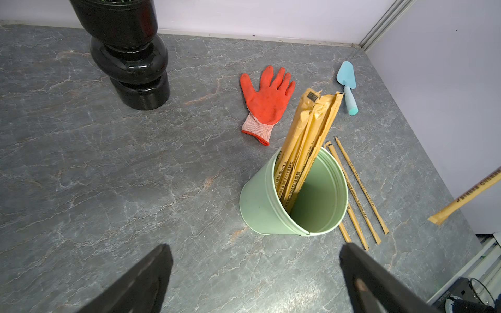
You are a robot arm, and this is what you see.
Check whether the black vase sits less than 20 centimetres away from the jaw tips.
No
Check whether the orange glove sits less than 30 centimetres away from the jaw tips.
No
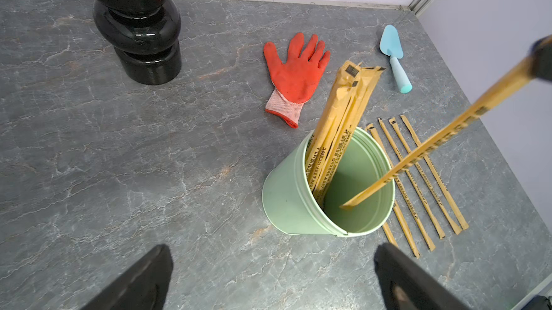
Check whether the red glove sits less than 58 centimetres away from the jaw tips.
Yes
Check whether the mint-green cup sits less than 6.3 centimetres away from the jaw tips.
No
